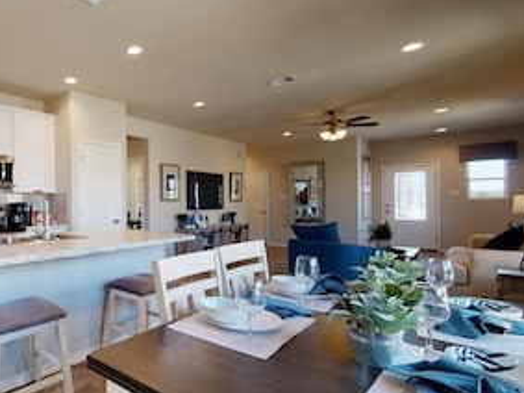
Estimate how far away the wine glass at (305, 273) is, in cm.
171.5
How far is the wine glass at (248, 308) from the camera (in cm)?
139.0
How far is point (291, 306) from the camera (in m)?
1.461
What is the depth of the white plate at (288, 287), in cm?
172.1
